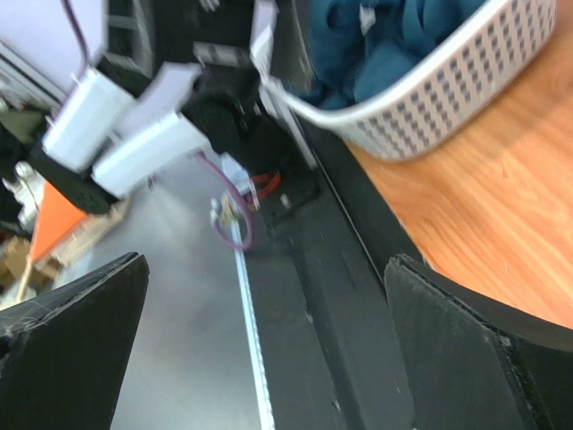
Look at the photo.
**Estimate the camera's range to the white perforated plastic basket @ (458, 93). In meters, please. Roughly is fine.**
~0.33 meters

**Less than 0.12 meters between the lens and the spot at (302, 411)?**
No

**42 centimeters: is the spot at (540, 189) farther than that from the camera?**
No

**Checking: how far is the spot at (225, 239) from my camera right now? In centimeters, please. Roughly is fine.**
~49 centimeters

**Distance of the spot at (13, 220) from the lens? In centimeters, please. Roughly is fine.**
~151 centimeters

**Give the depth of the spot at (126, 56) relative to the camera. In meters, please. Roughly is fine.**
~0.26 meters

